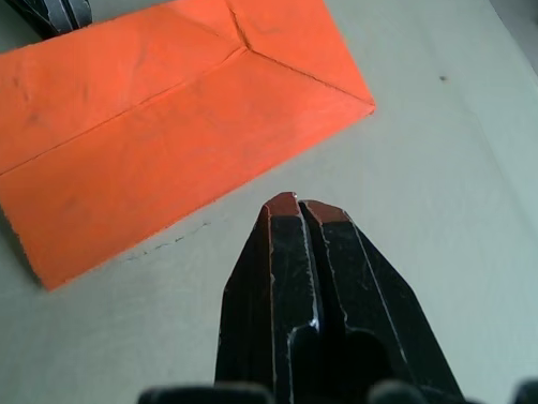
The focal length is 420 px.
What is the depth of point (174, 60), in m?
0.163
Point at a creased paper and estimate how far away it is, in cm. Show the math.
Location: (143, 152)
Endpoints: (117, 17), (211, 201)
Span in the image = √((211 - 117)² + (201 - 17)²) = 207 px
Physical span ≈ 7.9 cm
Depth = focal length × physical span / span in the image = 420 × 7.9 / 207 = 16.0 cm
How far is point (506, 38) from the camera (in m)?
0.235
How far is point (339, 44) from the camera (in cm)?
19.1
